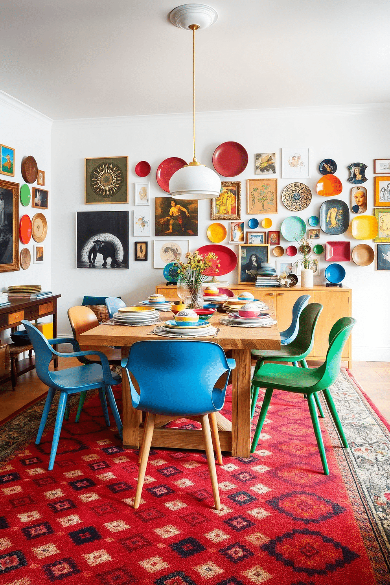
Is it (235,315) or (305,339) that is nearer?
(235,315)

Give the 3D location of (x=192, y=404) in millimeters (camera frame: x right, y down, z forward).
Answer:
(-13, 510, 2057)

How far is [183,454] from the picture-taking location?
8.75 feet

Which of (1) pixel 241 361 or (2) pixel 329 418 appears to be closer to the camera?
(1) pixel 241 361

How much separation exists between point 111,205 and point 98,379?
3.19 metres

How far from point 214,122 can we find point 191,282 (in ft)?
9.10

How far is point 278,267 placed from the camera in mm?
5176

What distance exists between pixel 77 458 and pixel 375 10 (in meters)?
3.38

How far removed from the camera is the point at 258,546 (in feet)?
5.91

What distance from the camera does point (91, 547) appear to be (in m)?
1.80

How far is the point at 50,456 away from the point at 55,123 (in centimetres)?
427

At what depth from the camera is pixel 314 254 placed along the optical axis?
201 inches

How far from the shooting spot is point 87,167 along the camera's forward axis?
5465 mm

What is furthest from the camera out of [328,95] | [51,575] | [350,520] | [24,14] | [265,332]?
[328,95]

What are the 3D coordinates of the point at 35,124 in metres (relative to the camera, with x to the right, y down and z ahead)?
(-1.82, -1.92, 5.16)

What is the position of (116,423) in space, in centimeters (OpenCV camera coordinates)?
(-54, 89, 306)

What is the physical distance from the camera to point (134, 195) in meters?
5.39

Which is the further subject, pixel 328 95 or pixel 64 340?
pixel 328 95

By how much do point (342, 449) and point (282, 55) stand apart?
300cm

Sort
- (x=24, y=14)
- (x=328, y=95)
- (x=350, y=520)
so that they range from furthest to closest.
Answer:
1. (x=328, y=95)
2. (x=24, y=14)
3. (x=350, y=520)

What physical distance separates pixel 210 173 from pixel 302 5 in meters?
1.20

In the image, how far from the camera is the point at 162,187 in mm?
5277

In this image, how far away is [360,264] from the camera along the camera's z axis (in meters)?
5.00
